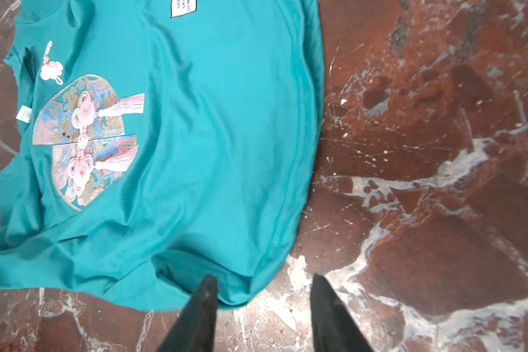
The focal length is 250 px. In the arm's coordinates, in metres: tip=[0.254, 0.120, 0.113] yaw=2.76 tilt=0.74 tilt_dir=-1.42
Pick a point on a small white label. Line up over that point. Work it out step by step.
Small white label: at (25, 111)
Going straight down, the gripper lands at: (317, 234)
Offset right in the image ≈ -0.414 m
Offset up in the image ≈ 0.135 m
Image right, in the arm's axes = (cos(yaw), sin(yaw)) = (cos(2.76), sin(2.76)) = (-0.928, 0.372)
Image up, in the arm's axes = (-sin(yaw), cos(yaw)) = (-0.372, -0.928)
Move = offset right × image right + offset up × image up = -0.414 × (-0.928, 0.372) + 0.135 × (-0.372, -0.928) = (0.334, -0.279) m
New position = tip + move = (0.254, 0.120) + (0.334, -0.279) = (0.588, -0.159) m
Length of the move = √(0.334² + (-0.279)²) = 0.435 m
Lined up before the move (within 0.02 m)? 0.435 ≥ 0.02, so no
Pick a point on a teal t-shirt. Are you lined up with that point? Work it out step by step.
Teal t-shirt: at (165, 59)
Going straight down, the gripper lands at: (317, 234)
Offset right in the image ≈ -0.156 m
Offset up in the image ≈ 0.161 m
Image right, in the arm's axes = (cos(yaw), sin(yaw)) = (cos(2.76), sin(2.76)) = (-0.928, 0.372)
Image up, in the arm's axes = (-sin(yaw), cos(yaw)) = (-0.372, -0.928)
Move = offset right × image right + offset up × image up = -0.156 × (-0.928, 0.372) + 0.161 × (-0.372, -0.928) = (0.085, -0.207) m
New position = tip + move = (0.254, 0.120) + (0.085, -0.207) = (0.339, -0.087) m
Length of the move = √(0.085² + (-0.207)²) = 0.224 m
Lined up (within 0.02 m)? 0.224 ≥ 0.02, so no
